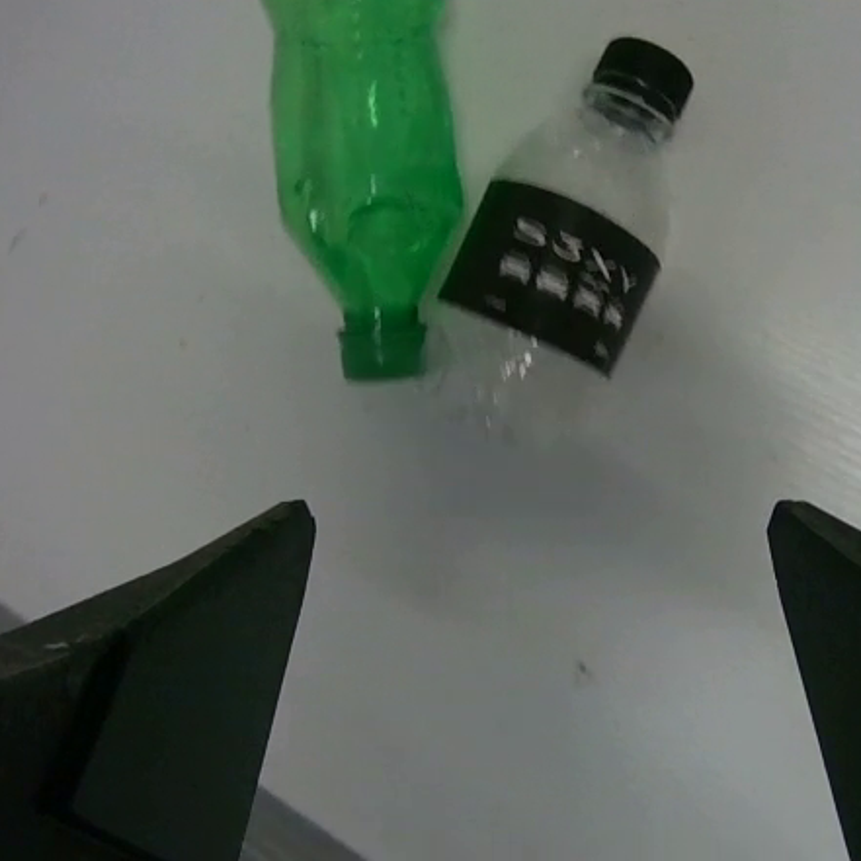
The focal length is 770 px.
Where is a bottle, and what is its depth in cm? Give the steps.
Position in the image: (368, 176)
Edges: (276, 156), (453, 140)
Apparent span = √((453 − 276)² + (156 − 140)²) = 178 px
Real span ≈ 5.9 cm
Depth = focal length × real span ÷ apparent span = 770 × 5.9 ÷ 178 = 25.5 cm
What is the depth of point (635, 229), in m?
0.23
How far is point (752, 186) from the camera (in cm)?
26.4
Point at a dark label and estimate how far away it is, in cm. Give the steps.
Position in the image: (545, 266)
Edges: (469, 232), (639, 311)
Apparent span = √((639 − 469)² + (311 − 232)²) = 187 px
Real span ≈ 5.7 cm
Depth = focal length × real span ÷ apparent span = 770 × 5.7 ÷ 187 = 23.5 cm
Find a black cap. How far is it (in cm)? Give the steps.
Position in the image: (637, 65)
Edges: (603, 52), (689, 95)
Apparent span = √((689 − 603)² + (95 − 52)²) = 96 px
Real span ≈ 3.0 cm
Depth = focal length × real span ÷ apparent span = 770 × 3.0 ÷ 96 = 24.1 cm
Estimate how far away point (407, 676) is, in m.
0.30
